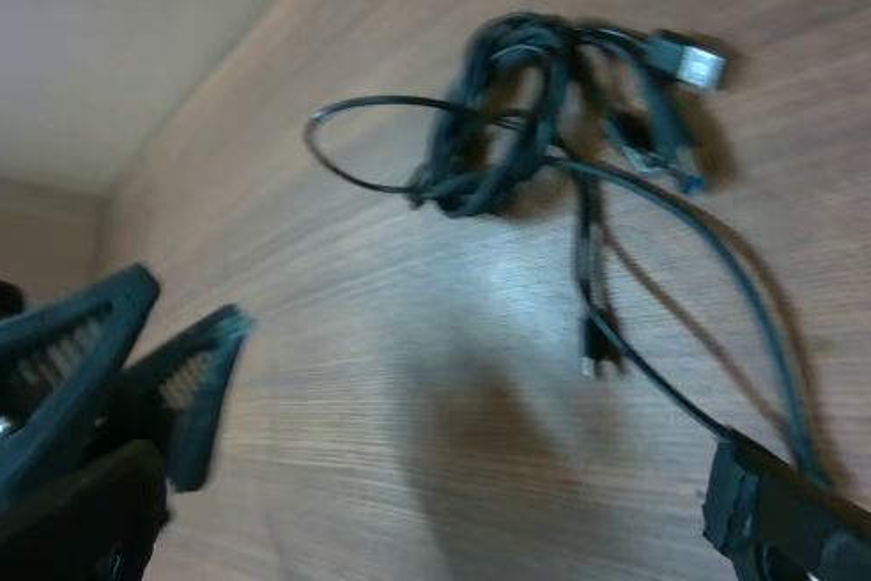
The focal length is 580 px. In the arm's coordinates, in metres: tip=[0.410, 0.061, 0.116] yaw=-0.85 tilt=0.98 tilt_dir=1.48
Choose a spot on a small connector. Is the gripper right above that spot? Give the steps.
Small connector: pixel (675, 57)
Spot straight below the gripper: (729, 433)
Offset right in the picture ~ -0.004 m
Offset up in the picture ~ 0.129 m
Picture right, in the arm's axes = (cos(yaw), sin(yaw)) = (cos(-0.85), sin(-0.85)) = (0.660, -0.751)
Picture up, in the arm's axes = (-sin(yaw), cos(yaw)) = (0.751, 0.660)
Move = offset right * picture right + offset up * picture up = -0.004 * (0.660, -0.751) + 0.129 * (0.751, 0.660) = (0.094, 0.088) m
Goal = tip + move = (0.410, 0.061) + (0.094, 0.088) = (0.504, 0.149) m
Distance to move = sqrt(0.094**2 + 0.088**2) = 0.129 m
Lined up (within 0.02 m)? 0.129 >= 0.02, so no
